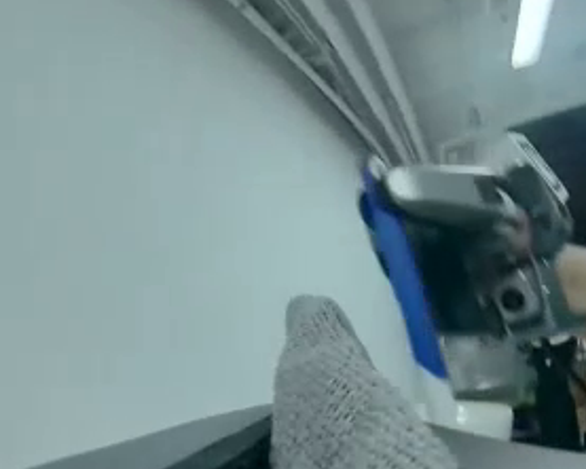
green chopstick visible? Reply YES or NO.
NO
Locate a blue handle with one point.
x=398, y=275
